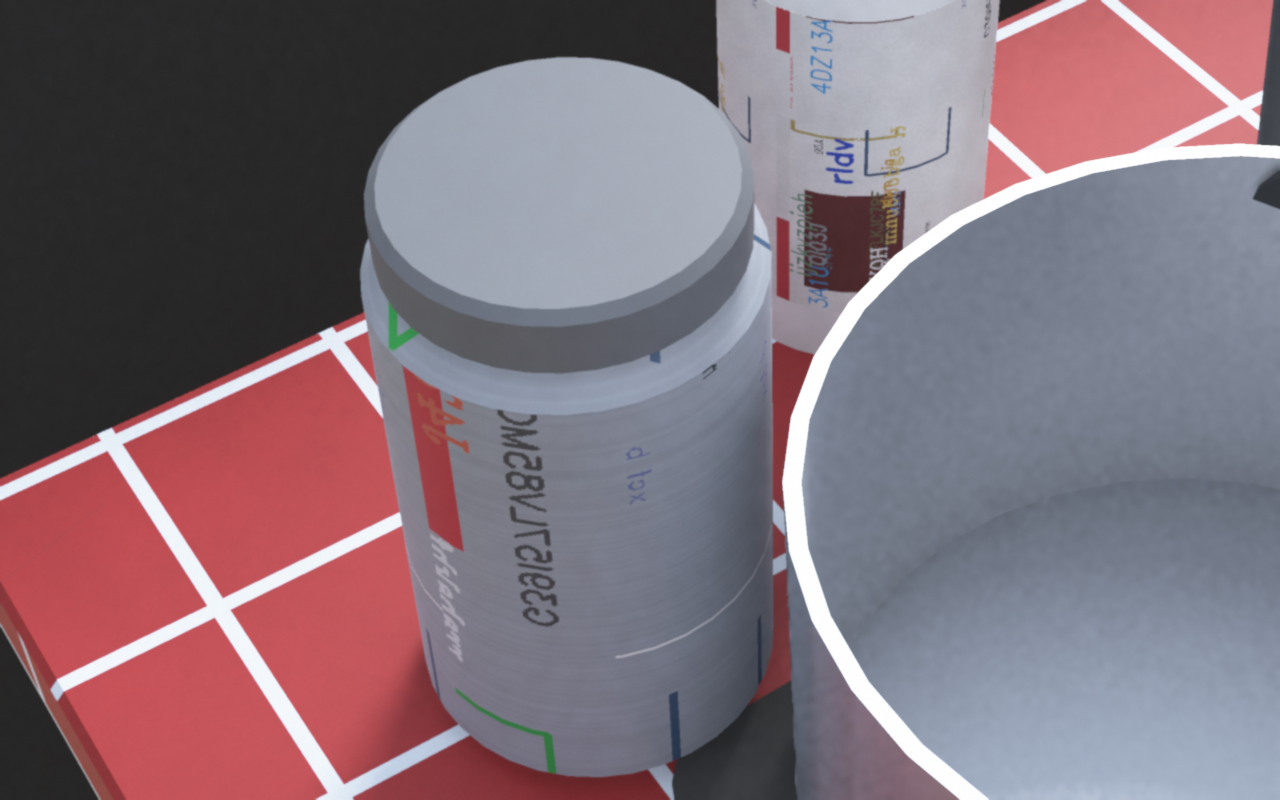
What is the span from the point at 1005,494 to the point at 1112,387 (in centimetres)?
3.3

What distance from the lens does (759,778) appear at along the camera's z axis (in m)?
0.500

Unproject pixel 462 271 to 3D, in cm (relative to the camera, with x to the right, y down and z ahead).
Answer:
(-2.9, -2.1, 41.1)

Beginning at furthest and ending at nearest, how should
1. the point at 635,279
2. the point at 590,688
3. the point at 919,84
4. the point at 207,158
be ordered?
1. the point at 207,158
2. the point at 919,84
3. the point at 590,688
4. the point at 635,279

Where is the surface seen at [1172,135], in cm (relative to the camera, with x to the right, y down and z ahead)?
(13.1, -6.5, 62.2)

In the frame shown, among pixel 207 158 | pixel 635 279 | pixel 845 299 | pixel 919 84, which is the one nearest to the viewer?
pixel 635 279

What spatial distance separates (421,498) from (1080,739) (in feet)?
0.468

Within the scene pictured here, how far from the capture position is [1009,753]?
1.631ft

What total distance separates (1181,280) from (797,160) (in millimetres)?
86

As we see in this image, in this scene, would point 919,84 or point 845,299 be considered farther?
point 845,299

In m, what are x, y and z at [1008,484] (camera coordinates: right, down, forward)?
(0.077, 0.018, 0.531)

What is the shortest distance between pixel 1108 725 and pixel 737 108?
15.1 centimetres

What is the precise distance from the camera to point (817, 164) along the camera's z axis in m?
0.534

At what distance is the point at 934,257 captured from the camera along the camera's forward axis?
0.466m

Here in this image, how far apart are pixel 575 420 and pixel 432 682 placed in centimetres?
11.2

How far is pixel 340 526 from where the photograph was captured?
0.550 m

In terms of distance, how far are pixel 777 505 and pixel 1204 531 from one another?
3.57 inches

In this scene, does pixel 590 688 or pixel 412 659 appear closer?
pixel 590 688

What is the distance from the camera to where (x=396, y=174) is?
1.403 ft

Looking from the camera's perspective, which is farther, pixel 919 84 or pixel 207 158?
pixel 207 158

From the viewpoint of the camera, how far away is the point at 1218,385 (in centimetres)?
52.1

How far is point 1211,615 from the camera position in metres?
0.517

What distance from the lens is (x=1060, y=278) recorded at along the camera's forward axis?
0.492 metres
